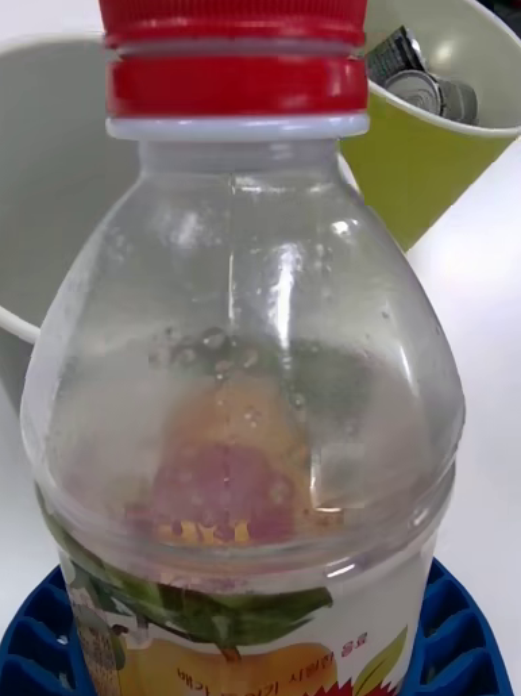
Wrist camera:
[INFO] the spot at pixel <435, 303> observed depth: 58.9 cm.
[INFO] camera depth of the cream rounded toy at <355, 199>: Not in the image.
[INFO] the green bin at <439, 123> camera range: 34.9 cm.
